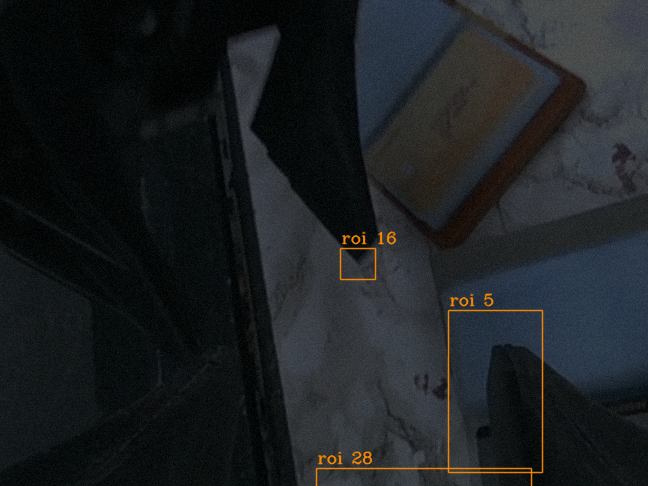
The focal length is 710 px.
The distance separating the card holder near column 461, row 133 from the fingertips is 221 mm.
